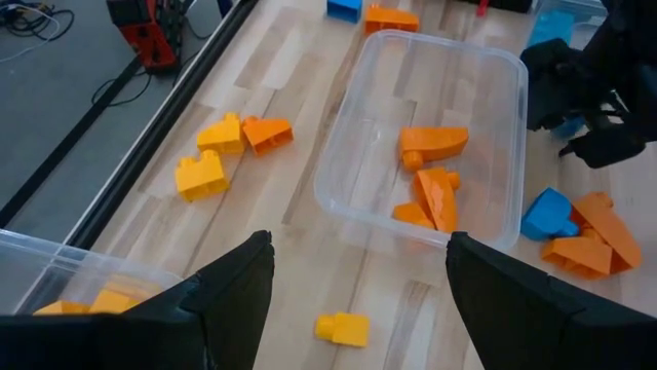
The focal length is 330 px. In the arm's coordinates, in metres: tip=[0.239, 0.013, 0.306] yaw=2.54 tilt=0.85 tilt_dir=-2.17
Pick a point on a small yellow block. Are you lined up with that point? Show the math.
Small yellow block: pixel (343, 328)
Spot straight below the gripper: (340, 333)
Offset right in the picture ≈ 0.002 m
Offset up in the picture ≈ 0.005 m
Picture right, in the arm's axes = (cos(yaw), sin(yaw)) = (cos(2.54), sin(2.54)) = (-0.824, 0.566)
Picture up, in the arm's axes = (-sin(yaw), cos(yaw)) = (-0.566, -0.824)
Move = offset right * picture right + offset up * picture up = 0.002 * (-0.824, 0.566) + 0.005 * (-0.566, -0.824) = (-0.004, -0.003) m
Goal = tip + move = (0.239, 0.013) + (-0.004, -0.003) = (0.235, 0.010) m
Distance to move = sqrt((-0.004)^2 + (-0.003)^2) = 0.005 m
Lined up (within 0.02 m)? 0.005 < 0.02, so yes
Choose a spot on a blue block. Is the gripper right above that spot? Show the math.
Blue block: pixel (546, 224)
Spot straight below the gripper: (340, 333)
Offset right in the picture ≈ 0.257 m
Offset up in the picture ≈ 0.124 m
Picture right, in the arm's axes = (cos(yaw), sin(yaw)) = (cos(2.54), sin(2.54)) = (-0.824, 0.566)
Picture up, in the arm's axes = (-sin(yaw), cos(yaw)) = (-0.566, -0.824)
Move = offset right * picture right + offset up * picture up = 0.257 * (-0.824, 0.566) + 0.124 * (-0.566, -0.824) = (-0.282, 0.043) m
Goal = tip + move = (0.239, 0.013) + (-0.282, 0.043) = (-0.043, 0.056) m
Distance to move = sqrt((-0.282)^2 + 0.043^2) = 0.285 m
Lined up (within 0.02 m)? 0.285 >= 0.02, so no
